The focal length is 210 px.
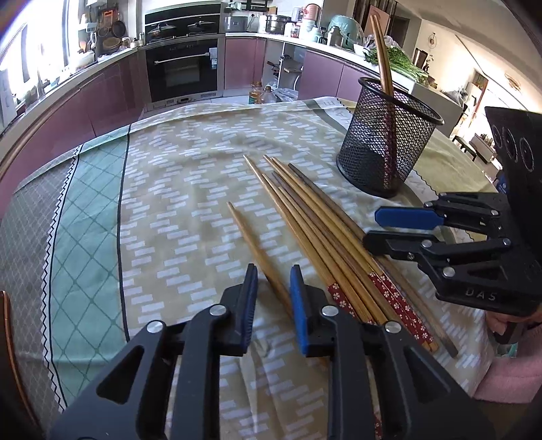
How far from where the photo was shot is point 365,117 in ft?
0.505

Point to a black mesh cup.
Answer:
(386, 145)

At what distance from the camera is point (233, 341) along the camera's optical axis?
2.61 inches

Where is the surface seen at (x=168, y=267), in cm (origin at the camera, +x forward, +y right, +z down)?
(12.2, -6.9, 3.2)

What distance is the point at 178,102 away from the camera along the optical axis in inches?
73.46

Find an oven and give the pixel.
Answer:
[183,71]

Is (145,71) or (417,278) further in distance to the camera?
(145,71)

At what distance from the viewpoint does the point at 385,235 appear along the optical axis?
4.93 inches

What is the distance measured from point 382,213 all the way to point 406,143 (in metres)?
0.066

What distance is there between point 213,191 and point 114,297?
115 mm

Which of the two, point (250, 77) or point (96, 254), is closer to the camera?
point (96, 254)

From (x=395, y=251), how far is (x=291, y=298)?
71 millimetres

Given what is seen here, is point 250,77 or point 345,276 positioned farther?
point 250,77

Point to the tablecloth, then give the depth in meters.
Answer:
(190, 176), 0.174 meters

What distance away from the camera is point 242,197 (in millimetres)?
166

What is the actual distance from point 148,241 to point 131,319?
58mm

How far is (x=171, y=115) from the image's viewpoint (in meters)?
0.228

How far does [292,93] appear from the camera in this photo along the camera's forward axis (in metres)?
1.420

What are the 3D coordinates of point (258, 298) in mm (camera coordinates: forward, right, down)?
(119, -9, 48)

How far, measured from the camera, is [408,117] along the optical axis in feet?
0.402
